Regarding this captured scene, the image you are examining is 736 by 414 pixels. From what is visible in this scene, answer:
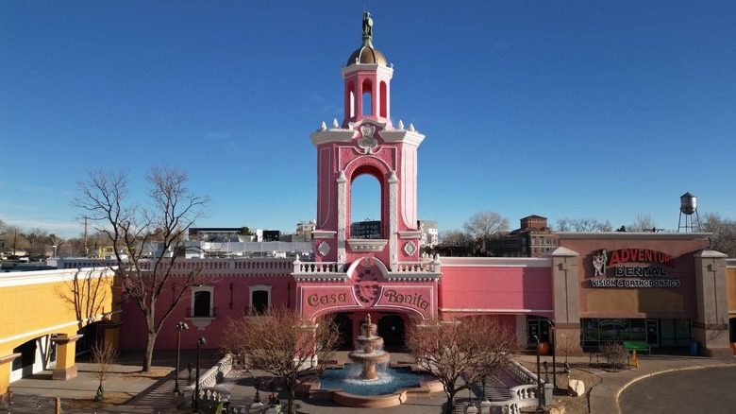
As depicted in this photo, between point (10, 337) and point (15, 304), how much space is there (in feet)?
4.84

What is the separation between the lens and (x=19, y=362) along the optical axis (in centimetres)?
2434

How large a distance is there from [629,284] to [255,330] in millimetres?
24139

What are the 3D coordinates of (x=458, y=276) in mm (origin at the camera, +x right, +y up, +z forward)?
(5758, -4431, 29844)

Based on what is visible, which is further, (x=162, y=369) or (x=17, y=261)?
(x=17, y=261)

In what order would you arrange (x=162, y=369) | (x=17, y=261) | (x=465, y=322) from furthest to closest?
(x=17, y=261), (x=162, y=369), (x=465, y=322)

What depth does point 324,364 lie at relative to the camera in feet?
62.7

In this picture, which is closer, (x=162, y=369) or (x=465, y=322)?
(x=465, y=322)

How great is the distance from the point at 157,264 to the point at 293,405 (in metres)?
13.1

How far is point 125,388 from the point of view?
887 inches

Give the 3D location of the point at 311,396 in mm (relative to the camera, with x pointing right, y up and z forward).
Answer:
(-2520, -8493, 20969)

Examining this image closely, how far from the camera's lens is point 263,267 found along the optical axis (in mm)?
31562

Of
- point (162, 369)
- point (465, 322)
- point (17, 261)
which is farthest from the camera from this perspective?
point (17, 261)

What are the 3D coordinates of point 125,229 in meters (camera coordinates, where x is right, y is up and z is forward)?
(-13.94, -1.27, 26.80)

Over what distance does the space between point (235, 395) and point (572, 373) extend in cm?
1773

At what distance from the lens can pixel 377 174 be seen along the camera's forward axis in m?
30.1

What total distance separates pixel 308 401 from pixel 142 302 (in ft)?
39.8

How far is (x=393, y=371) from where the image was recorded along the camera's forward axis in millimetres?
24812

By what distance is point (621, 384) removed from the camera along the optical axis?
24172 millimetres

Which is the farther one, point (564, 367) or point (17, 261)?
point (17, 261)

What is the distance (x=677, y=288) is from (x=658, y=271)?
1.60 metres

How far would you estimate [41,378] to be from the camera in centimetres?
2447

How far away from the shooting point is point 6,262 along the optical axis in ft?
227
